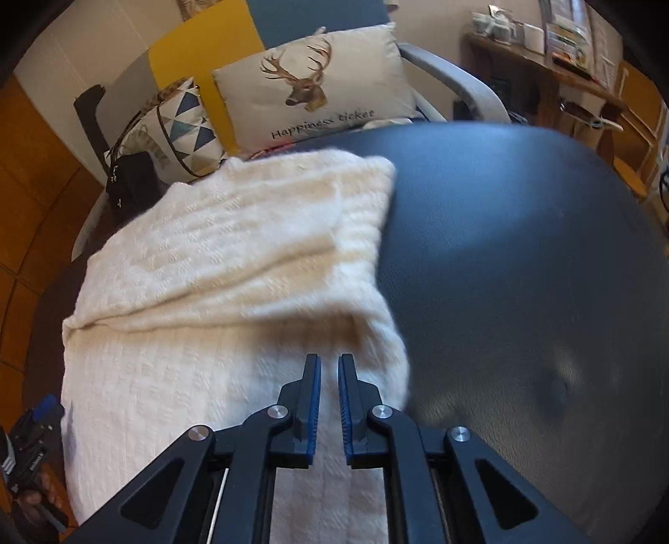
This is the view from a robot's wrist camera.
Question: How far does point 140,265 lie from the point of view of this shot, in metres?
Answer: around 0.210 m

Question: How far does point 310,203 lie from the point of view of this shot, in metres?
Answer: around 0.176 m

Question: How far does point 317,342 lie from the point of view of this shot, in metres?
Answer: around 0.147 m

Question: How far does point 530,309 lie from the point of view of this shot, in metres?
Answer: around 0.130 m

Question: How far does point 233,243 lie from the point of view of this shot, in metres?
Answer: around 0.180 m

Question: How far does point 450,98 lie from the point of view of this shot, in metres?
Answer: around 0.849 m

